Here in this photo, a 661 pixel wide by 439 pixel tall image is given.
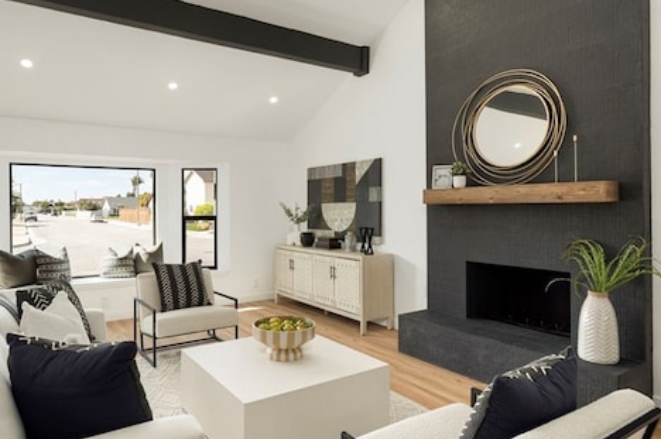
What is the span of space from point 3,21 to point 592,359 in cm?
492

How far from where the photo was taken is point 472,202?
3.78 meters

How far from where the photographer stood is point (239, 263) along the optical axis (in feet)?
20.0

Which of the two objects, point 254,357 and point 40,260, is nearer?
point 254,357

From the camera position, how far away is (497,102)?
3798 mm

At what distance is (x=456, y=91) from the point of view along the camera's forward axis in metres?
4.10

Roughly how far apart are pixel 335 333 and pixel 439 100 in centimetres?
256

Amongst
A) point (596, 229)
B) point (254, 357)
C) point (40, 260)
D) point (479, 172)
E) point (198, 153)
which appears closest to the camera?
point (254, 357)

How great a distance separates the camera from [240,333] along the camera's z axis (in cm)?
466

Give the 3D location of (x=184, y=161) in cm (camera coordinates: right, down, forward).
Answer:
(-190, -75, 566)

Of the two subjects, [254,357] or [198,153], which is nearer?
[254,357]

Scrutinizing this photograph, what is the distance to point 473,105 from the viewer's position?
3.97 metres

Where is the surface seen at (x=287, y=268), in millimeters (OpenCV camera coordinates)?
(-584, 647, 5949)

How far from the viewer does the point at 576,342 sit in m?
3.28

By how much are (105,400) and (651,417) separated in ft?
5.29

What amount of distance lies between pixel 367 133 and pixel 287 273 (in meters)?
2.10

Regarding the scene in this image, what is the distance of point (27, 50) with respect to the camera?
144 inches

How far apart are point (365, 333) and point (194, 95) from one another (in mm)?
3208

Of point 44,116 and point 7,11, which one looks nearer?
point 7,11

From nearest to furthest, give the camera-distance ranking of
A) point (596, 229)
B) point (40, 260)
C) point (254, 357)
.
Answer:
point (254, 357) < point (596, 229) < point (40, 260)

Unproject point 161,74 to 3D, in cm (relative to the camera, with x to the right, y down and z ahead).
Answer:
(-174, -150, 446)

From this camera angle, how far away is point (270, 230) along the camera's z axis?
6389 millimetres

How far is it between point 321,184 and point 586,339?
12.0 feet
